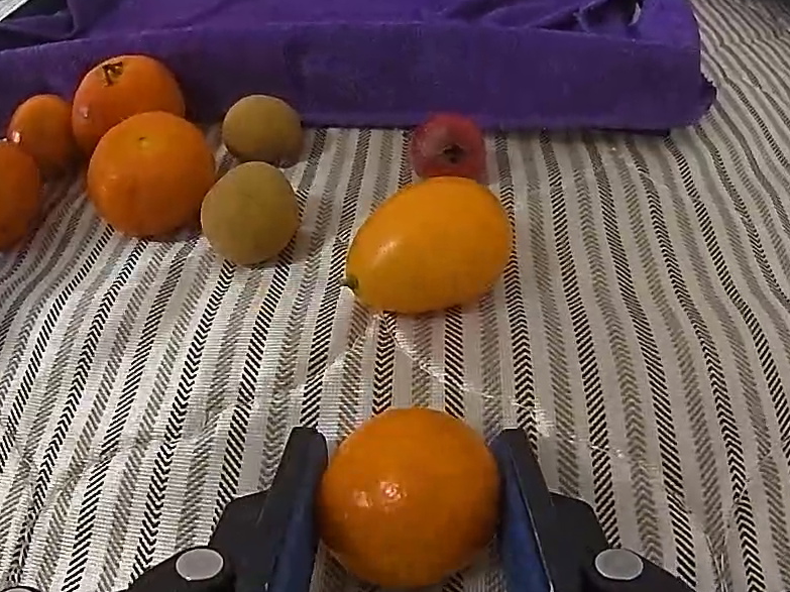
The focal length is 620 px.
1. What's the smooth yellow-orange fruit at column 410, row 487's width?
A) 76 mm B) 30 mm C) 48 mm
B
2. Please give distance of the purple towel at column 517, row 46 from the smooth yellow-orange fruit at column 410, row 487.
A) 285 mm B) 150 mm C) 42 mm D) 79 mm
B
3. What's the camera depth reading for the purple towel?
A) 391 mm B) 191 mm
B
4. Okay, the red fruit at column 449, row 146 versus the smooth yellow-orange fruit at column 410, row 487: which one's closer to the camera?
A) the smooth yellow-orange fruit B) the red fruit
A
